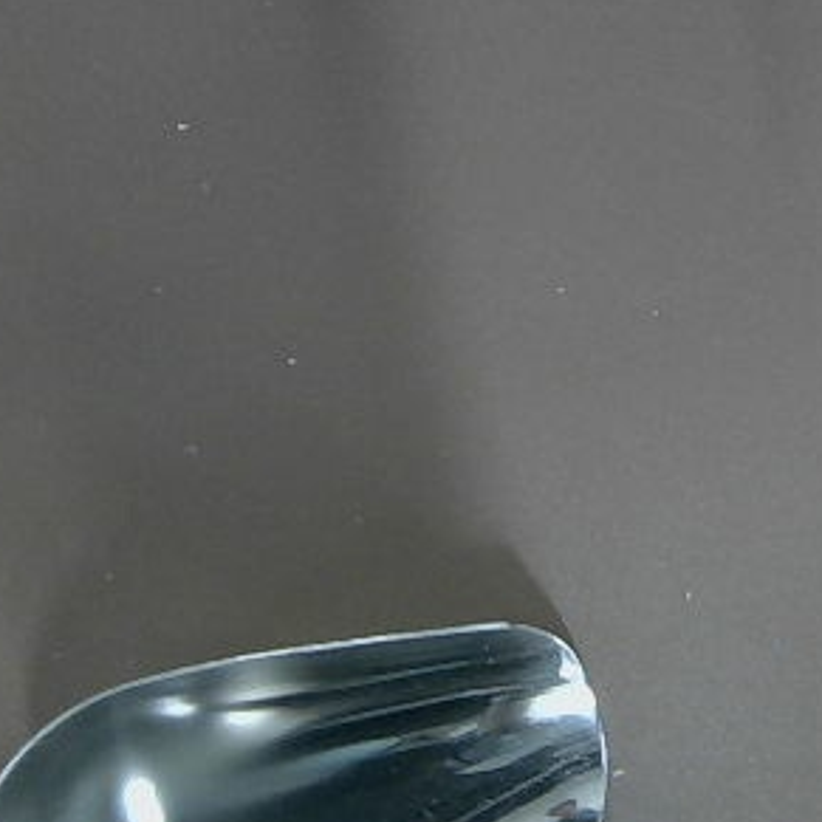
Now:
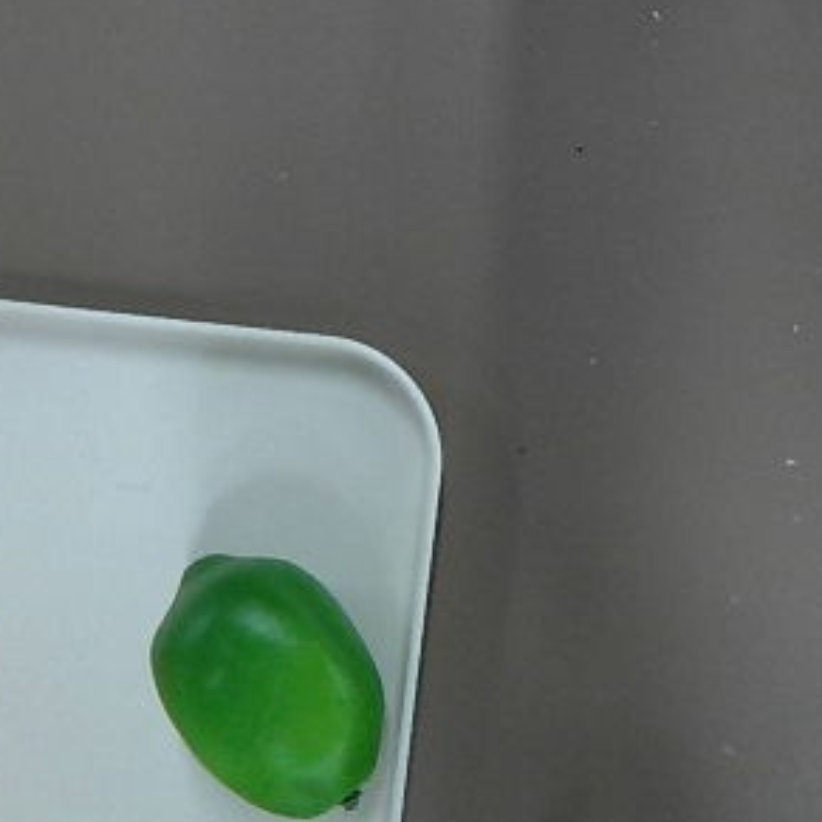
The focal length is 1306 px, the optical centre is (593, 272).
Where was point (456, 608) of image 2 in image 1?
out of view
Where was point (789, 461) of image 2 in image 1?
[182, 126]
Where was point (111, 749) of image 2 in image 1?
out of view
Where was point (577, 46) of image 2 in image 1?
out of view
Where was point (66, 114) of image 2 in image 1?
out of view
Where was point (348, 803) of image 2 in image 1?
out of view
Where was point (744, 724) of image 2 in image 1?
[201, 417]
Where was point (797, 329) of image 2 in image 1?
out of view
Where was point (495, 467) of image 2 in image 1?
out of view
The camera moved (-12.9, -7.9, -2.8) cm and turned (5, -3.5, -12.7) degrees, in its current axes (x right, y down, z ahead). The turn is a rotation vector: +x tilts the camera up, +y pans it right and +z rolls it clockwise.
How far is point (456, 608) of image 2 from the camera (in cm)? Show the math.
Same point in image 1: out of view, so can't triangulate
Depth ≈ 36.6 cm
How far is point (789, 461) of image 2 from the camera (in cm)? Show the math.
Same point in image 1: (182, 126)
Lens distortion: small
Corrected for the turn = (182, 126) rotated by (-5, 3.5, 12.7) degrees = (299, 165)
Shift in x = 299 − 789 = -490 px
Pixels from centre = 299 − 593 = -294 px
Depth = (focal length × move right − pixels from centre × move ahead) ÷ shift = (1306 × (-12.9) − (-294) × (-2.8)) ÷ (-490) = (-16847.4 − 823.2) ÷ (-490) = -17670.6 ÷ (-490) = 36.1 cm
